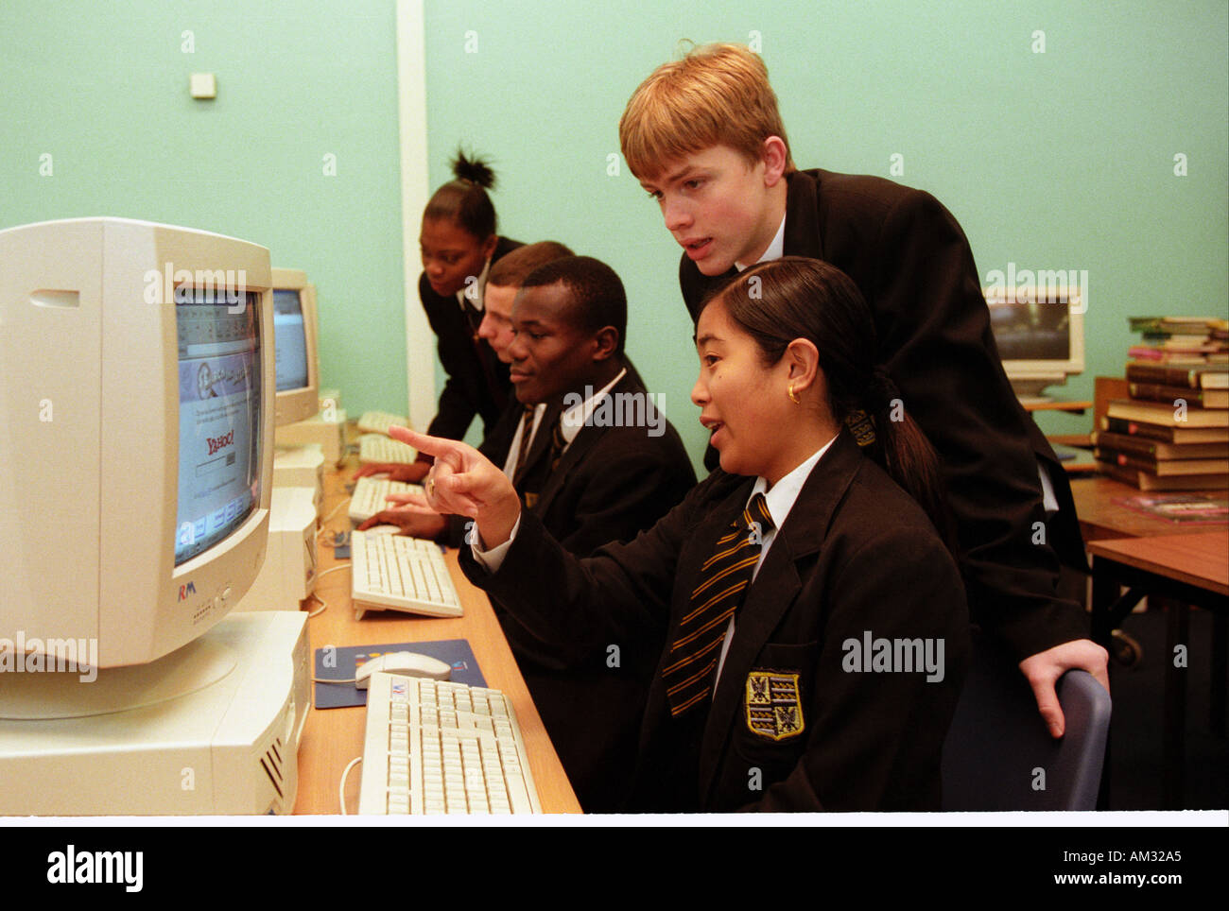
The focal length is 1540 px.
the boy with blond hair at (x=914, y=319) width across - 34.7 centimetres
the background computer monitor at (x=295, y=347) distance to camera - 321.7 centimetres
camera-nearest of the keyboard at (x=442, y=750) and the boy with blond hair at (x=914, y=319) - the keyboard
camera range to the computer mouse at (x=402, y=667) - 190.1 centimetres
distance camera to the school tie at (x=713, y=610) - 180.6 centimetres
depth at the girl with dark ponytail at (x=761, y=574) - 175.5 centimetres
